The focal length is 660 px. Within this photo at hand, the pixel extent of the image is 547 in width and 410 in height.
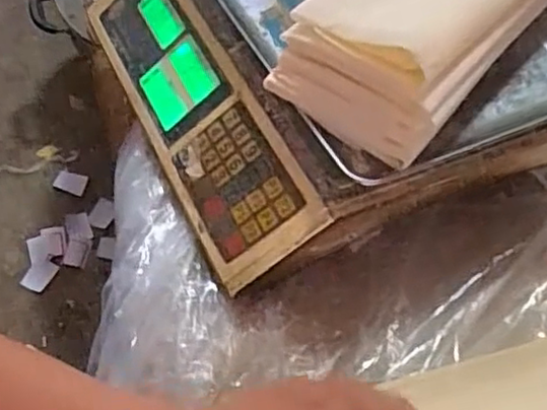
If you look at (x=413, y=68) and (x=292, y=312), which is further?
(x=292, y=312)

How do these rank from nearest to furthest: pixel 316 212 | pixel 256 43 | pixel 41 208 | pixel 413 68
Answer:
1. pixel 413 68
2. pixel 316 212
3. pixel 256 43
4. pixel 41 208

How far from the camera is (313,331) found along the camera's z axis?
50.3cm

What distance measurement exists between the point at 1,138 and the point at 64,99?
14.4cm

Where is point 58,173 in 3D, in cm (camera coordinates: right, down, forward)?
(-37.7, -5.5, 111.2)

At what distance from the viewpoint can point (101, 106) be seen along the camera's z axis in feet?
3.907

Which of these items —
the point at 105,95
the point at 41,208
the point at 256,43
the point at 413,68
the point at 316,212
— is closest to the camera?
the point at 413,68

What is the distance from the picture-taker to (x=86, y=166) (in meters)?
1.120

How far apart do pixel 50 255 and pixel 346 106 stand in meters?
0.698

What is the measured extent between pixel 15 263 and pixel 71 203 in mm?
138

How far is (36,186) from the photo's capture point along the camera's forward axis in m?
1.101

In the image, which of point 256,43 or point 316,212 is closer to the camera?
point 316,212

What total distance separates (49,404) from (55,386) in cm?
1.0

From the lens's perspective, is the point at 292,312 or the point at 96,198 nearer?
the point at 292,312

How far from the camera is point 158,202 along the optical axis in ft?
1.769

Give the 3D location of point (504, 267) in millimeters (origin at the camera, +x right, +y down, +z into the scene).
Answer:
(175, 48, 568)

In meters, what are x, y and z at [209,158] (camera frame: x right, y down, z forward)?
(-0.052, -0.037, 0.525)

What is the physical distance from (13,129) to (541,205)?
0.912m

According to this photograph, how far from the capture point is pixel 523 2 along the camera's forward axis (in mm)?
488

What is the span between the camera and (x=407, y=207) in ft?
1.644

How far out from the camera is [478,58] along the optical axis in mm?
468

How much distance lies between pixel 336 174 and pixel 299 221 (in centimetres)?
4.3

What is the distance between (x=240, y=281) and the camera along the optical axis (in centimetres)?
49.7
